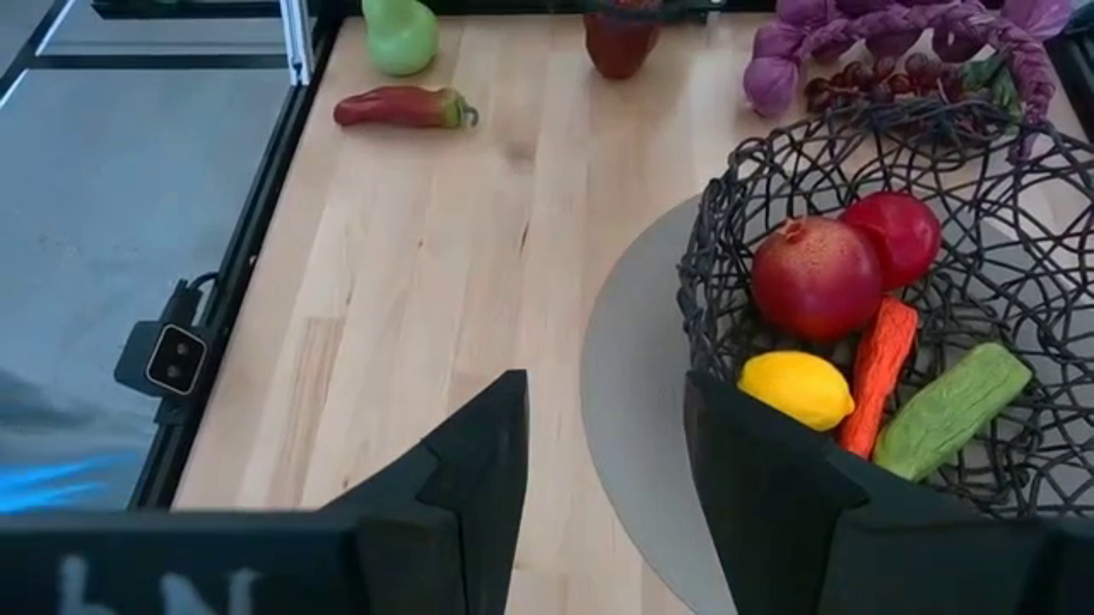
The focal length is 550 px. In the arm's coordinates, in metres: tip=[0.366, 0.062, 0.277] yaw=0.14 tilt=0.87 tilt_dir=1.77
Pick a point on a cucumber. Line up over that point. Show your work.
Cucumber: pixel (949, 410)
Spot straight below the gripper: (595, 547)
Offset right in the image ≈ 0.216 m
Offset up in the image ≈ 0.068 m
Image right, in the arm's axes = (cos(yaw), sin(yaw)) = (cos(0.14), sin(0.14)) = (0.990, 0.140)
Image up, in the arm's axes = (-sin(yaw), cos(yaw)) = (-0.140, 0.990)
Move = offset right × image right + offset up × image up = 0.216 × (0.990, 0.140) + 0.068 × (-0.140, 0.990) = (0.204, 0.098) m
Target = tip + move = (0.366, 0.062) + (0.204, 0.098) = (0.570, 0.160) m
Length of the move = √(0.204² + 0.098²) = 0.226 m
Lined up before the move (within 0.02 m)? 0.226 ≥ 0.02, so no
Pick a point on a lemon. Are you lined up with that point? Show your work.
Lemon: pixel (795, 388)
Spot straight below the gripper: (595, 547)
Offset right in the image ≈ 0.126 m
Offset up in the image ≈ 0.083 m
Image right, in the arm's axes = (cos(yaw), sin(yaw)) = (cos(0.14), sin(0.14)) = (0.990, 0.140)
Image up, in the arm's axes = (-sin(yaw), cos(yaw)) = (-0.140, 0.990)
Move = offset right × image right + offset up × image up = 0.126 × (0.990, 0.140) + 0.083 × (-0.140, 0.990) = (0.113, 0.100) m
Target = tip + move = (0.366, 0.062) + (0.113, 0.100) = (0.479, 0.162) m
Length of the move = √(0.113² + 0.100²) = 0.151 m
Lined up (within 0.02 m)? 0.151 ≥ 0.02, so no
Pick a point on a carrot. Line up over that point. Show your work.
Carrot: pixel (877, 368)
Spot straight below the gripper: (595, 547)
Offset right in the image ≈ 0.187 m
Offset up in the image ≈ 0.101 m
Image right, in the arm's axes = (cos(yaw), sin(yaw)) = (cos(0.14), sin(0.14)) = (0.990, 0.140)
Image up, in the arm's axes = (-sin(yaw), cos(yaw)) = (-0.140, 0.990)
Move = offset right × image right + offset up × image up = 0.187 × (0.990, 0.140) + 0.101 × (-0.140, 0.990) = (0.171, 0.126) m
Target = tip + move = (0.366, 0.062) + (0.171, 0.126) = (0.537, 0.188) m
Length of the move = √(0.171² + 0.126²) = 0.212 m
Lined up before the move (within 0.02 m)? 0.212 ≥ 0.02, so no
